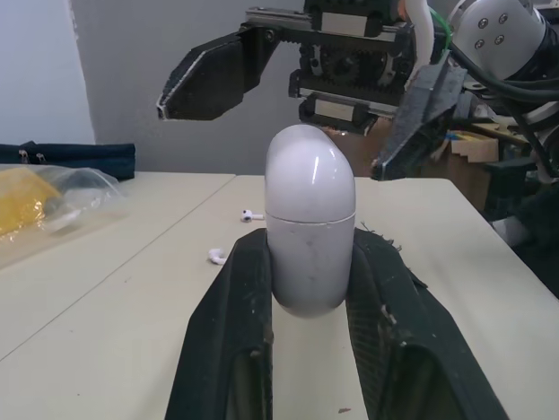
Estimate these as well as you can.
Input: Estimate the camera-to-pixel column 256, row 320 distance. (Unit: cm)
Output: 6.2 centimetres
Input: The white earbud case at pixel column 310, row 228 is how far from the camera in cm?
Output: 7.5 centimetres
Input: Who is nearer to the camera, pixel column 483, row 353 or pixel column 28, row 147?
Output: pixel column 483, row 353
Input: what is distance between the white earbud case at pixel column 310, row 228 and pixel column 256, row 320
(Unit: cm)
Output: 2.3 centimetres
